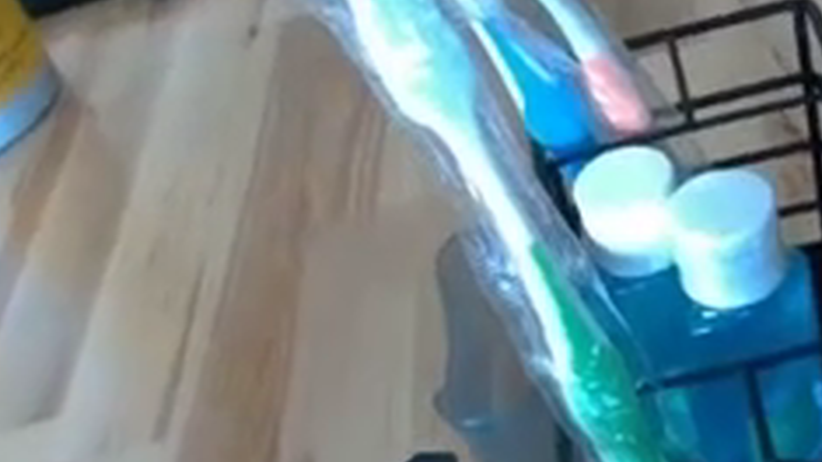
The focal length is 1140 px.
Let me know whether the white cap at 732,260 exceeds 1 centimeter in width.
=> Yep.
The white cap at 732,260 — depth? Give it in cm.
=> 25.0 centimeters.
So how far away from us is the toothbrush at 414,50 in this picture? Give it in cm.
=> 18.1 centimeters.
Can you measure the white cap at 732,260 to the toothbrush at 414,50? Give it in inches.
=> 3.9 inches.
